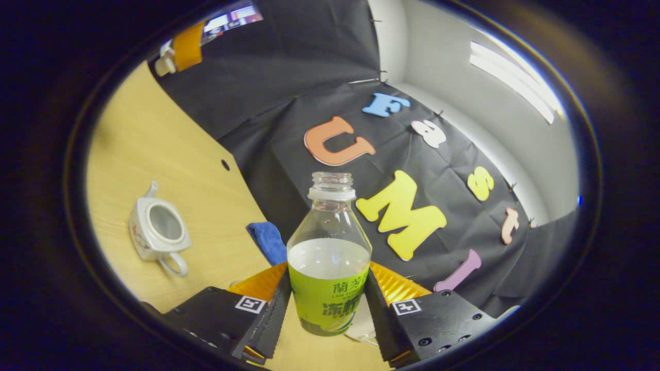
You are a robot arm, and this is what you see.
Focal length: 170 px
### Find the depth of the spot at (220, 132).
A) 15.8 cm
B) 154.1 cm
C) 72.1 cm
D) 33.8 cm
C) 72.1 cm

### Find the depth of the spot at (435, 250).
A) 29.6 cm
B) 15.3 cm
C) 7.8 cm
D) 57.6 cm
D) 57.6 cm

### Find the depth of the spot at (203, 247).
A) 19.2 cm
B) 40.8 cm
A) 19.2 cm

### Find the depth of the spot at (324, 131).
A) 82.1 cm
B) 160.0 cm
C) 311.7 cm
A) 82.1 cm

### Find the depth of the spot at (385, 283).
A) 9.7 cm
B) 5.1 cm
A) 9.7 cm

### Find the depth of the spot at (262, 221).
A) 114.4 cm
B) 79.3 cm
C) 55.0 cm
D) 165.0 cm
C) 55.0 cm

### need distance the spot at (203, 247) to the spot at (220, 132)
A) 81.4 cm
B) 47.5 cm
A) 81.4 cm

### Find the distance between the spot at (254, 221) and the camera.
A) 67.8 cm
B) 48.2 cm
B) 48.2 cm

